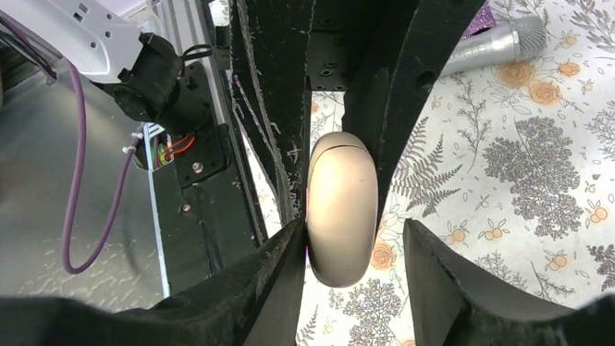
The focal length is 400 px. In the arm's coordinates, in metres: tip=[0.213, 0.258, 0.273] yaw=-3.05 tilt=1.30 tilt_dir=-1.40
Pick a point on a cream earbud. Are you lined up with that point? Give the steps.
Cream earbud: pixel (343, 179)
Going straight down, the gripper lands at: (354, 228)
Error right in the image ≈ 0.005 m, ignoring height (the point only appears left of the landing spot because of the viewpoint)
Error up in the image ≈ 0.008 m
Image right, in the arm's axes = (cos(yaw), sin(yaw)) = (cos(-3.05), sin(-3.05)) = (-0.996, -0.091)
Image up, in the arm's axes = (-sin(yaw), cos(yaw)) = (0.091, -0.996)
Move = error right × image right + error up × image up = 0.005 × (-0.996, -0.091) + 0.008 × (0.091, -0.996) = (-0.004, -0.008) m
Goal = tip + move = (0.213, 0.258) + (-0.004, -0.008) = (0.209, 0.250) m
Length of the move = √((-0.004)² + (-0.008)²) = 0.009 m
Lined up (within 0.02 m)? 0.009 < 0.02, so yes
